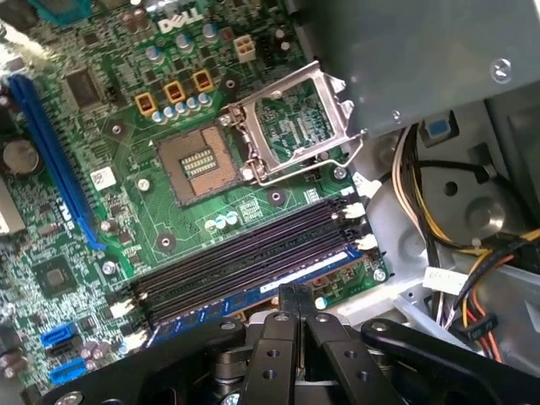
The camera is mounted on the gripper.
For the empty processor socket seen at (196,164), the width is 0.039 meters.
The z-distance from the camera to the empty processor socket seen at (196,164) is 0.206 meters.
